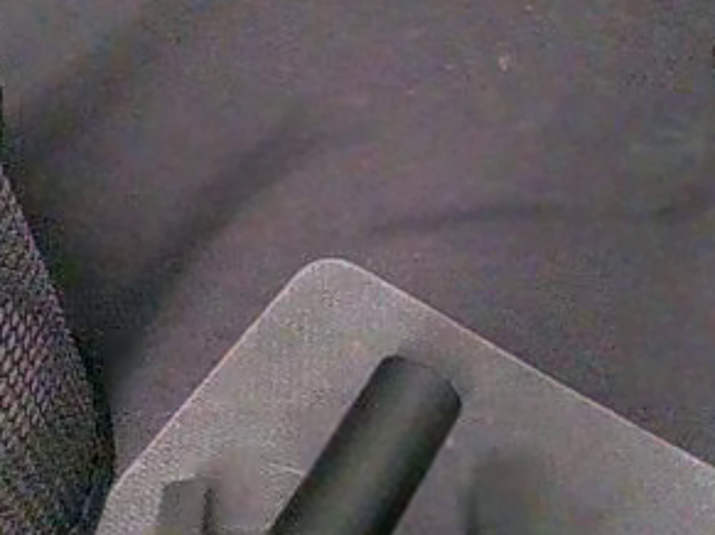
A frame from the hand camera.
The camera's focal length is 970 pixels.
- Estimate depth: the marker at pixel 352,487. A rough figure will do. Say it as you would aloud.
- Eighteen centimetres.
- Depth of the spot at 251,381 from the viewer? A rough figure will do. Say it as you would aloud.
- Twenty-one centimetres.
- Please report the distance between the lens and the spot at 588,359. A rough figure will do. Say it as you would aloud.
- Twenty-one centimetres.
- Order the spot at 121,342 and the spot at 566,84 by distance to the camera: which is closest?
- The spot at 121,342.
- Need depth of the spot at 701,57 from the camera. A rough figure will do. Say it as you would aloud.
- Twenty-seven centimetres.
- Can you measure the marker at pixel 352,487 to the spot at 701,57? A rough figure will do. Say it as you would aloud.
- Sixteen centimetres.
